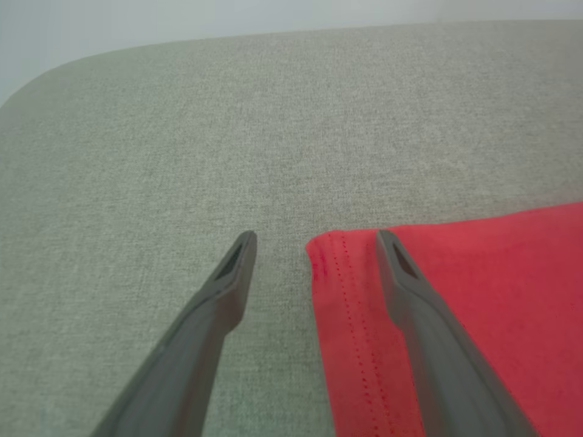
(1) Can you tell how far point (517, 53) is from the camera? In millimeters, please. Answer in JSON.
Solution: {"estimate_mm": 206}
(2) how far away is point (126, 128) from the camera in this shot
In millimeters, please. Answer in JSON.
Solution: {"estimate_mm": 206}
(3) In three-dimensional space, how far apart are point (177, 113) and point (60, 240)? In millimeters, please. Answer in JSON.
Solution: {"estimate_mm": 106}
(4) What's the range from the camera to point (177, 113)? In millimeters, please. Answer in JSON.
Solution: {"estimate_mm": 207}
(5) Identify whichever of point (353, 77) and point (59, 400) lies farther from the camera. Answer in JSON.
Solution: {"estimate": "point (353, 77)"}
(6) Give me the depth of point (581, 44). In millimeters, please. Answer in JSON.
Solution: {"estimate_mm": 210}
